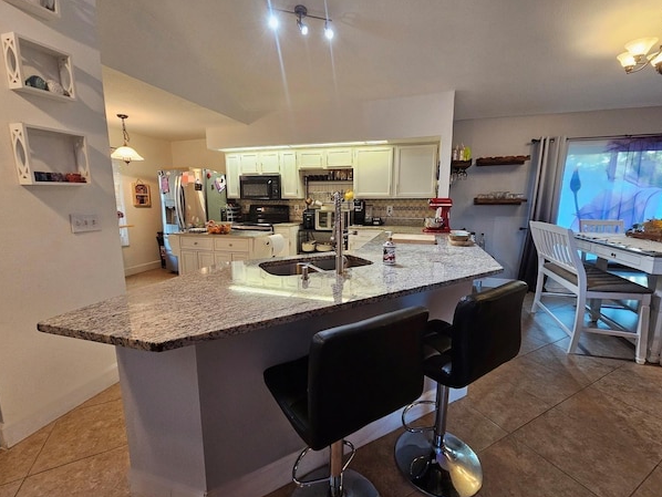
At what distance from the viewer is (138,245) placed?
5159mm

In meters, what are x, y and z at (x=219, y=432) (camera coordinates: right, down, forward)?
(-0.43, 0.72, 1.16)

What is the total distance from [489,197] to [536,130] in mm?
1071

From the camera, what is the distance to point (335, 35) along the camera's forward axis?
9.24 ft

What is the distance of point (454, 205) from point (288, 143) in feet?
8.74

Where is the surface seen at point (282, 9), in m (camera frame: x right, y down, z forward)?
(-0.43, -2.14, 2.55)

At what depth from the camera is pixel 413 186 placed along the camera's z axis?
162 inches

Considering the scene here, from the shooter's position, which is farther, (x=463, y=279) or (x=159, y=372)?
(x=463, y=279)

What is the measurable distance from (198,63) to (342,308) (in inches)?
142

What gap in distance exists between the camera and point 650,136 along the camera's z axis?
11.7 feet

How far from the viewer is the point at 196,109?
360 centimetres

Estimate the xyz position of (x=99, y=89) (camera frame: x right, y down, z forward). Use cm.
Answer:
(-152, -105, 189)

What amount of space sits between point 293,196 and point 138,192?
2.79 meters

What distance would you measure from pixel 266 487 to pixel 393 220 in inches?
150

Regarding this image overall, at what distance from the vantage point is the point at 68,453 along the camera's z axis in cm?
154

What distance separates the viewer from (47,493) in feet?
4.39

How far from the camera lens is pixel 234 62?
10.8 feet

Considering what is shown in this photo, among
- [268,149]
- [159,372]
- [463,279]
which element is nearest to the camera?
[159,372]

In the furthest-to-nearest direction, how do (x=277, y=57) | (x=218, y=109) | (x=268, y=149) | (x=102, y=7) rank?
(x=268, y=149) > (x=218, y=109) > (x=277, y=57) > (x=102, y=7)

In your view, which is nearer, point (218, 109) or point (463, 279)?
point (463, 279)

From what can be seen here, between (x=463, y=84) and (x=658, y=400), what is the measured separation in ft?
10.7

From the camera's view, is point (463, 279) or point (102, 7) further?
point (102, 7)

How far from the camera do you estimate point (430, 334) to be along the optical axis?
1454 millimetres
